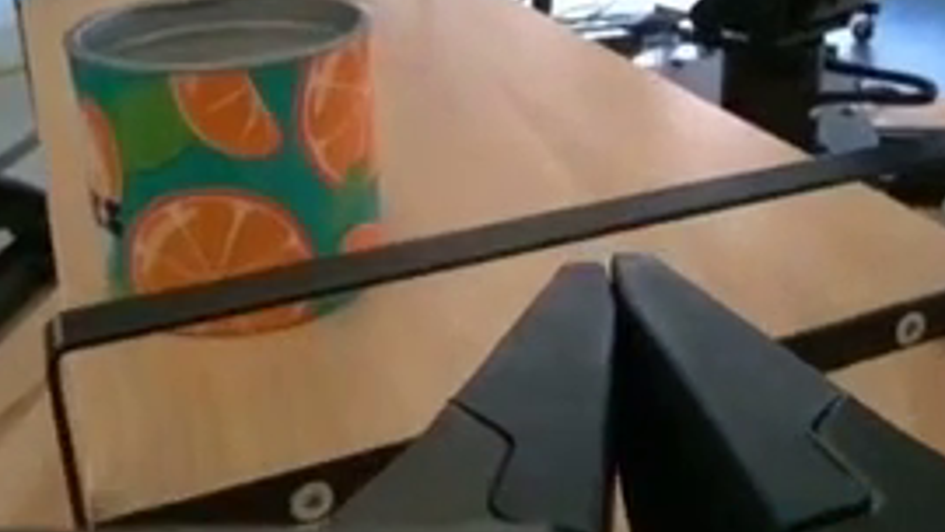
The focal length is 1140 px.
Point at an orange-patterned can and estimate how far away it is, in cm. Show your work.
Location: (225, 152)
Endpoints: (95, 156), (367, 107)
Size in pixels = √((367 − 95)² + (156 − 107)²) = 276 px
Real size ≈ 5.5 cm
Distance = focal length × real size / size in pixels = 1140 × 5.5 / 276 = 22.7 cm
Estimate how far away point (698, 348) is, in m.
0.084
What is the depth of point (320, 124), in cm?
22.9
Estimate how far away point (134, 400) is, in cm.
21.4
